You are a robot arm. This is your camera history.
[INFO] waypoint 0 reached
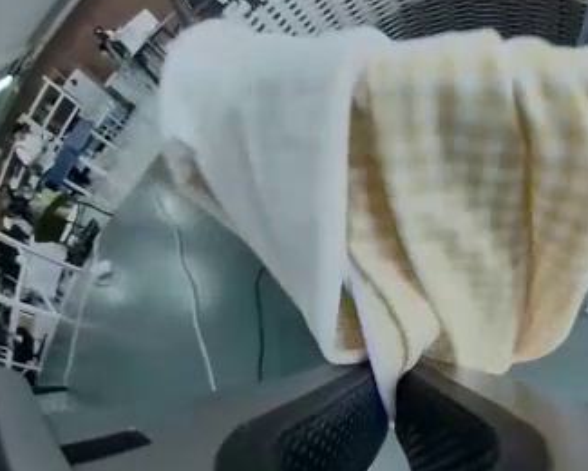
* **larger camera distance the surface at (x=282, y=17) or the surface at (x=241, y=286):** The surface at (x=241, y=286).
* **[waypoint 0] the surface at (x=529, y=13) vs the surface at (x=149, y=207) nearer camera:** The surface at (x=529, y=13).
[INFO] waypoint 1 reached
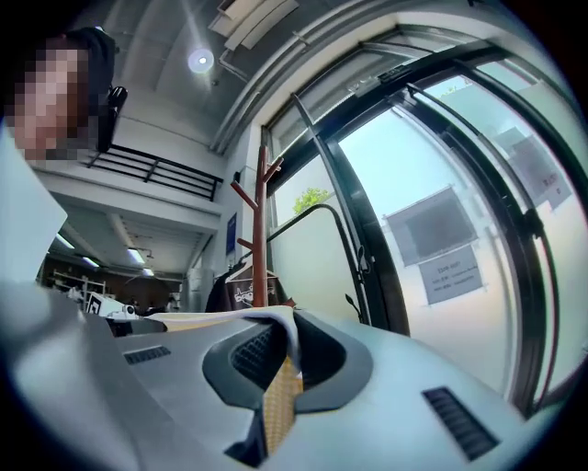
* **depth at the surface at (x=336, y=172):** 97.7 cm.
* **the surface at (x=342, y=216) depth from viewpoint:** 97.4 cm.
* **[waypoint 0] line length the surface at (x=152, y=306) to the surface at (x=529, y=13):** 119.9 cm.
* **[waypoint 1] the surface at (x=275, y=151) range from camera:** 234.3 cm.
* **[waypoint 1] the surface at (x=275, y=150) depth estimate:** 236.0 cm.
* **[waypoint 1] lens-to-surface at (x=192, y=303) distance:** 163.2 cm.
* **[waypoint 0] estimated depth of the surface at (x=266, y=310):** 61.5 cm.
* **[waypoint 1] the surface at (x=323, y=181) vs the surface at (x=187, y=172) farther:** The surface at (x=187, y=172).
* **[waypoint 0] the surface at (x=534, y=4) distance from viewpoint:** 18.6 cm.
